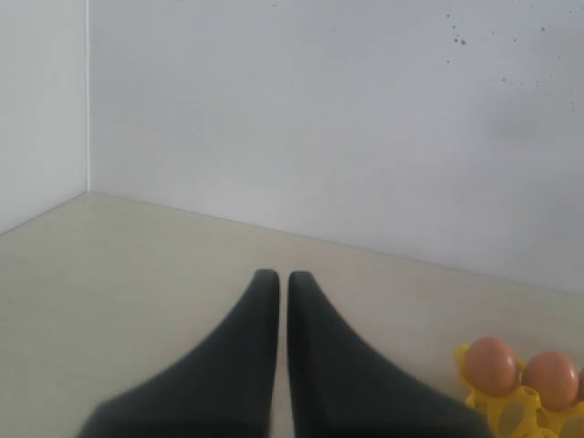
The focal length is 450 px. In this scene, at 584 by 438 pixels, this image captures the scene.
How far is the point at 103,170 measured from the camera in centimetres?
77.0

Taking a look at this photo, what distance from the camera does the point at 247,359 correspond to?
0.236 feet

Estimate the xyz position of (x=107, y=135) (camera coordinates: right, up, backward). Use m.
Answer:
(-0.302, 0.104, -0.746)

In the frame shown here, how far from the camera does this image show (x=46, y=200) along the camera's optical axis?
0.684 m

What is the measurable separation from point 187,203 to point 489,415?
540 mm

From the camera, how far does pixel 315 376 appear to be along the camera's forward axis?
2.64 inches

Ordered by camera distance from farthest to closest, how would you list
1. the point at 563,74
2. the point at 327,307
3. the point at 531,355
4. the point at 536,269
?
the point at 536,269 > the point at 563,74 > the point at 531,355 > the point at 327,307

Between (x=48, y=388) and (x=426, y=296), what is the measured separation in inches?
17.23

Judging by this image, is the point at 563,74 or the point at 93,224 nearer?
the point at 563,74

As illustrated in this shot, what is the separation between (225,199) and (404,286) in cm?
31.2

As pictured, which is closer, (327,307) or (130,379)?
(327,307)

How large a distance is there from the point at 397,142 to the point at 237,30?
10.82 inches

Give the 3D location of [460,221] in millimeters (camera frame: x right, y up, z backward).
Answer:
(249, -33, -660)

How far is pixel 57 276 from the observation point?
1.735ft

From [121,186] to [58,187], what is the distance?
0.320 ft

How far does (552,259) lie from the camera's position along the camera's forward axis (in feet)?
2.129

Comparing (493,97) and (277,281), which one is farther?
(493,97)

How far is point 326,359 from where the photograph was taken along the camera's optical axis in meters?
0.073

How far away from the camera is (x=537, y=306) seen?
604mm

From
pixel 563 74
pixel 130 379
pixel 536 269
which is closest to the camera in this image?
pixel 130 379

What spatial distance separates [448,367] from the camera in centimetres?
45.5

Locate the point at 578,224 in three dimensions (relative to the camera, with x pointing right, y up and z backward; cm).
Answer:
(39.6, -3.5, -62.4)

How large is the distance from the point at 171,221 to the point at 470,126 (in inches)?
18.24
